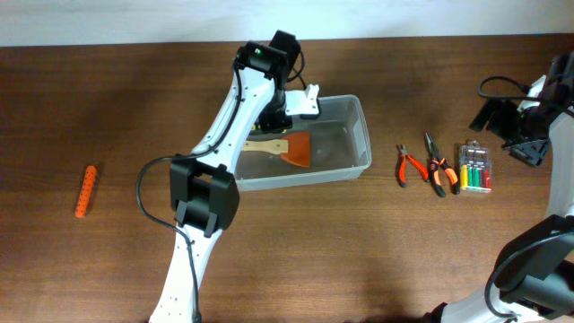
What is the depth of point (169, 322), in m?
0.665
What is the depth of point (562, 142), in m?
0.531
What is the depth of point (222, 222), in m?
0.614
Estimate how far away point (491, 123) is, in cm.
72.0
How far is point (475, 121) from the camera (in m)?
0.747
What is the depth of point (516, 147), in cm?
72.2
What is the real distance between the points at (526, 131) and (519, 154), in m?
0.077
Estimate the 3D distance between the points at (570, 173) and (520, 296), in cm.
15.8
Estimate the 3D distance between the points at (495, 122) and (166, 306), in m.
0.641
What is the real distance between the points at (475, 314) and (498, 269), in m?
0.104
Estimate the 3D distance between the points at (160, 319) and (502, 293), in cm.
51.1
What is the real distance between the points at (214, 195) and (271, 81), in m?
0.201
